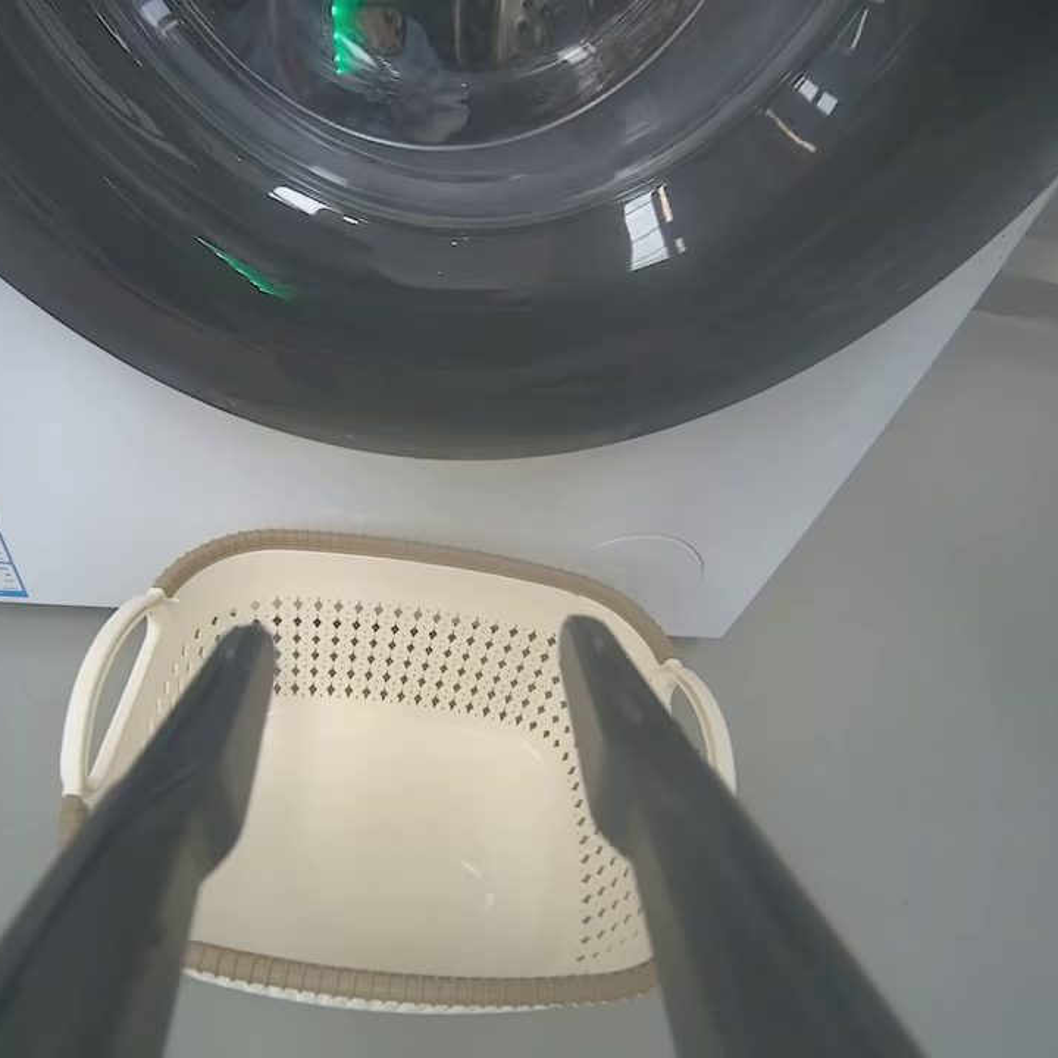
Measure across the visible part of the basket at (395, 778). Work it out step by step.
Real size ≈ 22.3 cm
Edge pixels: (364, 1007), (428, 547)
Apparent size = sqrt((428 - 364)^2 + (1007 - 547)^2) = 464 px
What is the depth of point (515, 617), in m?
0.429
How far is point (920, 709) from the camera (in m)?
0.549
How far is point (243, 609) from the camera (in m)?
0.414
